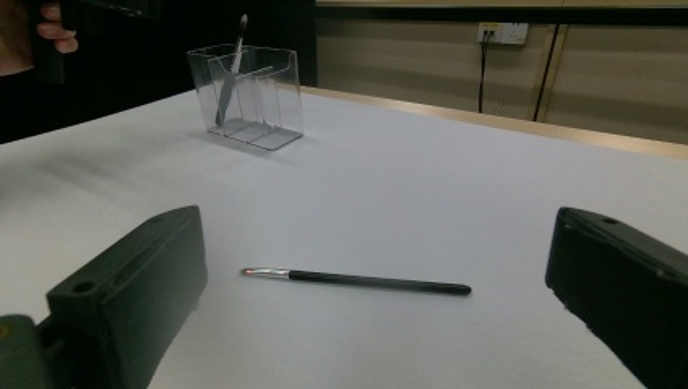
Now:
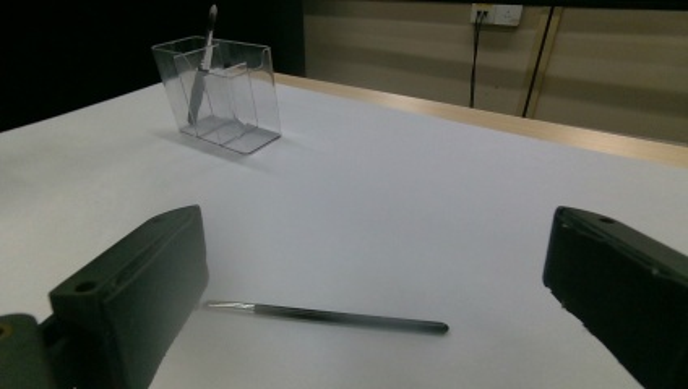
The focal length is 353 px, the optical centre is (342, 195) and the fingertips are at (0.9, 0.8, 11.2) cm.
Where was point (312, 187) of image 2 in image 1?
[335, 177]
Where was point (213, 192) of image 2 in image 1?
[242, 182]
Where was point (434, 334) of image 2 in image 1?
[457, 296]
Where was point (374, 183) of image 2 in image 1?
[393, 174]
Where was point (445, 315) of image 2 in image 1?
[465, 280]
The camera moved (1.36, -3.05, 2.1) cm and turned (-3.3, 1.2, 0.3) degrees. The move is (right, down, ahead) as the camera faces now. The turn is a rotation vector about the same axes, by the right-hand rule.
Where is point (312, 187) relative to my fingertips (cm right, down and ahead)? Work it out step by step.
In image 1: (335, 177)
Lens distortion: small
Corrected for the turn = (335, 177) rotated by (3.3, -1.2, -0.3) degrees = (327, 157)
Shift in y = 157 − 187 = -30 px
Pixels from centre = 157 − 195 = -38 px
Depth = (focal length × move down − pixels from centre × move ahead) / shift = (353 × (-3.05) − (-38) × 2.1) / (-30) = (-1076.65 − (-79.8)) / (-30) = -996.85 / (-30) = 33.2 cm
Right of the camera = (x − centre x) × depth / focal length = (312 − 342) × 33.2 / 353 = -2.8 cm
Down from the camera = (y − centre y) × depth / focal length = (187 − 195) × 33.2 / 353 = -0.8 cm
Offset = (right, down, depth) − fingertips = (-2.8, -0.8, 33.2) − (0.9, 0.8, 11.2) = (-3.7, -1.6, 22.0) cm
If I closed now, would that point be between the fingertips? no
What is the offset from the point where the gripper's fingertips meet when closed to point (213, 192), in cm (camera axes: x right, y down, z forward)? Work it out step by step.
In image 1: (242, 182)
Lens distortion: small
Corrected for the turn = (242, 182) rotated by (3.3, -1.2, -0.3) degrees = (233, 162)
Shift in y = 162 − 192 = -30 px
Pixels from centre = 162 − 195 = -33 px
Depth = (focal length × move down − pixels from centre × move ahead) / shift = (353 × (-3.05) − (-33) × 2.1) / (-30) = (-1076.65 − (-69.3)) / (-30) = -1007.35 / (-30) = 33.6 cm
Right of the camera = (x − centre x) × depth / focal length = (213 − 342) × 33.6 / 353 = -12.3 cm
Down from the camera = (y − centre y) × depth / focal length = (192 − 195) × 33.6 / 353 = -0.3 cm
Offset = (right, down, depth) − fingertips = (-12.3, -0.3, 33.6) − (0.9, 0.8, 11.2) = (-13.2, -1.1, 22.4) cm
If I closed now, would that point be between the fingertips? no
